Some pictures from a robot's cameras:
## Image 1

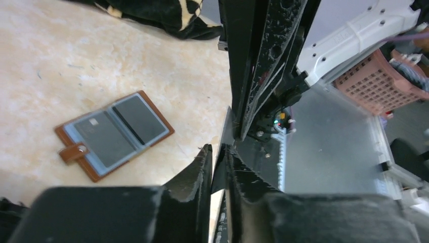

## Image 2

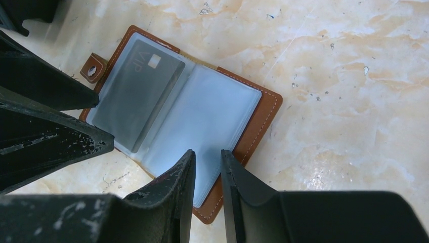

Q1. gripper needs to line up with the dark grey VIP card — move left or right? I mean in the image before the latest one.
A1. Left.

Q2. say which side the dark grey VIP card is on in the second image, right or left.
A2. Left.

